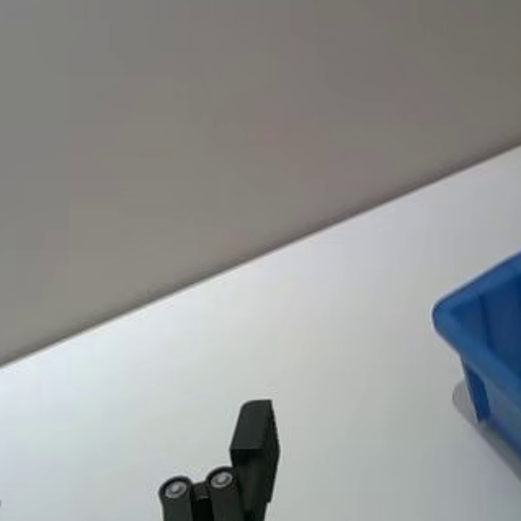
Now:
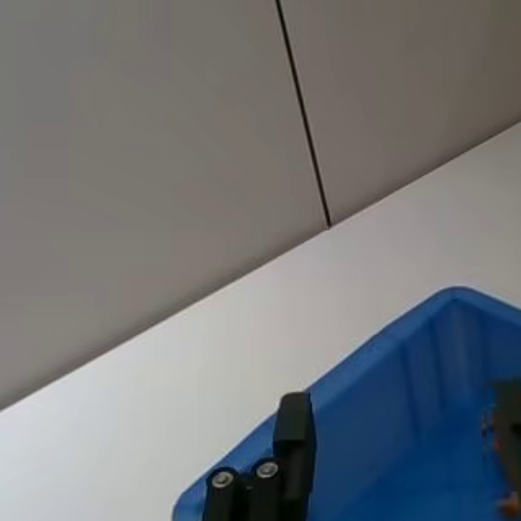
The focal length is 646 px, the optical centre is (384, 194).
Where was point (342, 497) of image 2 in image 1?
out of view
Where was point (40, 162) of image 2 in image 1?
[326, 50]
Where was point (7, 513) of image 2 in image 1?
[296, 311]
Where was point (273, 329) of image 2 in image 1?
[501, 208]
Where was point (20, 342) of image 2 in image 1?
[301, 193]
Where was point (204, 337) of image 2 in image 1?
[442, 208]
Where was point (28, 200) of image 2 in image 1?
[316, 80]
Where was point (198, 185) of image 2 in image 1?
[445, 79]
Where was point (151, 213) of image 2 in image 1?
[405, 100]
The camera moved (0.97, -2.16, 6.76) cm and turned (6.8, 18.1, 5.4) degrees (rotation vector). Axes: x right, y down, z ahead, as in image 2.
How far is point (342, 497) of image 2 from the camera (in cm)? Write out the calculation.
Same point in image 1: out of view, so can't triangulate
Depth ≈ 30.0 cm
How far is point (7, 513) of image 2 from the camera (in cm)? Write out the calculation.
Same point in image 1: (296, 311)
Lens distortion: too large to triangulate
Depth ≈ 33.6 cm
